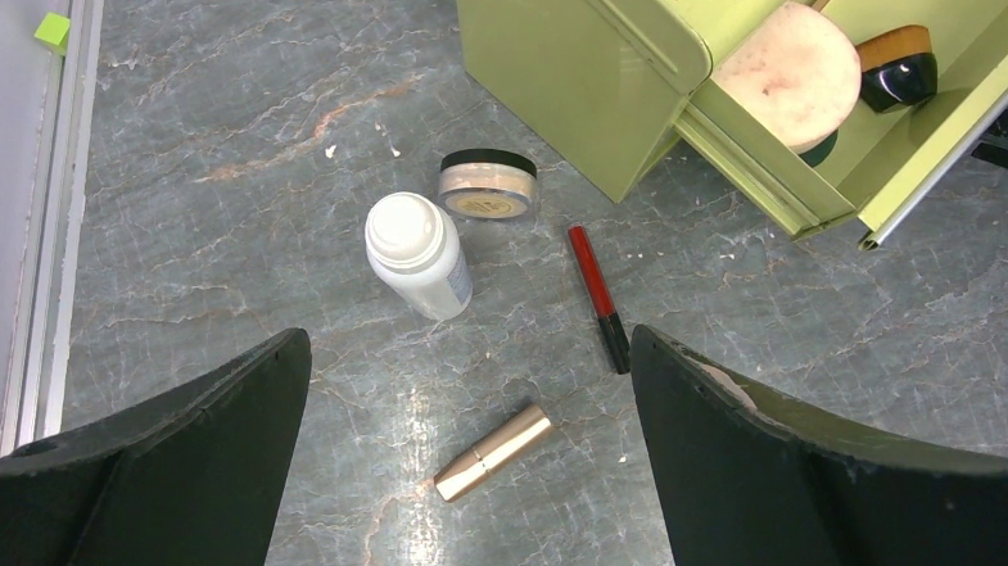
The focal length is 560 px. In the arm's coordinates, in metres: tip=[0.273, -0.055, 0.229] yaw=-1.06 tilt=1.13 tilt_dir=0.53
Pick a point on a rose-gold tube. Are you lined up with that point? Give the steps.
Rose-gold tube: at (528, 426)
Spot straight below the gripper: (490, 382)
Error right in the picture ≈ 0.023 m
Error up in the picture ≈ -0.028 m
Picture right, in the arm's axes = (cos(yaw), sin(yaw)) = (cos(-1.06), sin(-1.06)) = (0.489, -0.872)
Picture up, in the arm's axes = (-sin(yaw), cos(yaw)) = (0.872, 0.489)
Move = error right × picture right + error up × picture up = 0.023 × (0.489, -0.872) + (-0.028) × (0.872, 0.489) = (-0.013, -0.034) m
Target = tip + move = (0.273, -0.055) + (-0.013, -0.034) = (0.260, -0.089) m
Distance to move = √((-0.013)² + (-0.034)²) = 0.036 m
Lined up (within 0.02 m)? 0.036 ≥ 0.02, so no
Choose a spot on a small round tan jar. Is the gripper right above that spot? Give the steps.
Small round tan jar: at (487, 176)
Spot straight below the gripper: (490, 382)
Error right in the picture ≈ 0.002 m
Error up in the picture ≈ 0.116 m
Picture right, in the arm's axes = (cos(yaw), sin(yaw)) = (cos(-1.06), sin(-1.06)) = (0.489, -0.872)
Picture up, in the arm's axes = (-sin(yaw), cos(yaw)) = (0.872, 0.489)
Move = error right × picture right + error up × picture up = 0.002 × (0.489, -0.872) + 0.116 × (0.872, 0.489) = (0.102, 0.055) m
Target = tip + move = (0.273, -0.055) + (0.102, 0.055) = (0.375, 0.000) m
Distance to move = √(0.102² + 0.055²) = 0.116 m
Lined up (within 0.02 m)? 0.116 ≥ 0.02, so no
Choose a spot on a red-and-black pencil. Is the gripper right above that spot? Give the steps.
Red-and-black pencil: at (615, 339)
Spot straight below the gripper: (490, 382)
Error right in the picture ≈ 0.080 m
Error up in the picture ≈ 0.025 m
Picture right, in the arm's axes = (cos(yaw), sin(yaw)) = (cos(-1.06), sin(-1.06)) = (0.489, -0.872)
Picture up, in the arm's axes = (-sin(yaw), cos(yaw)) = (0.872, 0.489)
Move = error right × picture right + error up × picture up = 0.080 × (0.489, -0.872) + 0.025 × (0.872, 0.489) = (0.061, -0.058) m
Target = tip + move = (0.273, -0.055) + (0.061, -0.058) = (0.334, -0.113) m
Distance to move = √(0.061² + (-0.058)²) = 0.084 m
Lined up (within 0.02 m)? 0.084 ≥ 0.02, so no
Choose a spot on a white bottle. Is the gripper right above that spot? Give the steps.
White bottle: at (411, 234)
Spot straight below the gripper: (490, 382)
Error right in the picture ≈ -0.028 m
Error up in the picture ≈ 0.052 m
Picture right, in the arm's axes = (cos(yaw), sin(yaw)) = (cos(-1.06), sin(-1.06)) = (0.489, -0.872)
Picture up, in the arm's axes = (-sin(yaw), cos(yaw)) = (0.872, 0.489)
Move = error right × picture right + error up × picture up = -0.028 × (0.489, -0.872) + 0.052 × (0.872, 0.489) = (0.032, 0.050) m
Target = tip + move = (0.273, -0.055) + (0.032, 0.050) = (0.305, -0.005) m
Distance to move = √(0.032² + 0.050²) = 0.059 m
Lined up (within 0.02 m)? 0.059 ≥ 0.02, so no
